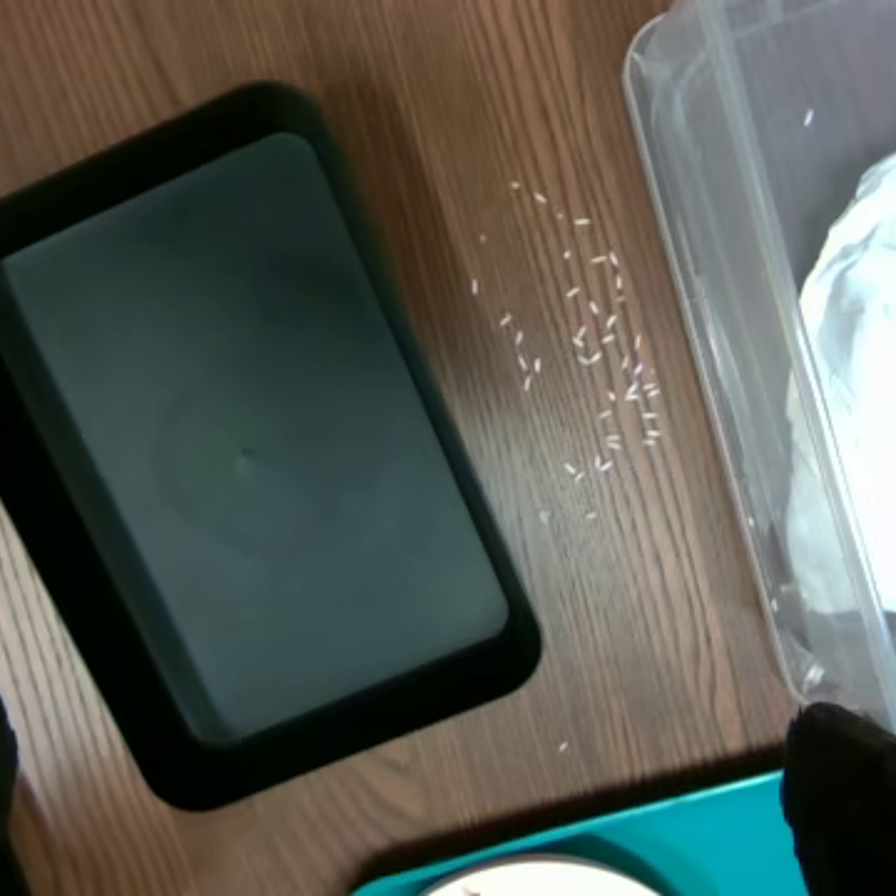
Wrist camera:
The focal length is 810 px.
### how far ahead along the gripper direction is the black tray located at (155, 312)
About 11.1 inches

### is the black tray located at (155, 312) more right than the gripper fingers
Nope

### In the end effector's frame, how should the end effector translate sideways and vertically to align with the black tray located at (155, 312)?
Left by 4.4 inches; down by 1.2 inches

